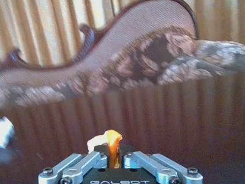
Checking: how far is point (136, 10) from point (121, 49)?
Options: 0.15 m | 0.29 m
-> 0.29 m
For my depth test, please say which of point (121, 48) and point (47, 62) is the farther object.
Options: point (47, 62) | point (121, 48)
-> point (47, 62)
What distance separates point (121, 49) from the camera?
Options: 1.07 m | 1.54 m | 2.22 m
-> 1.54 m
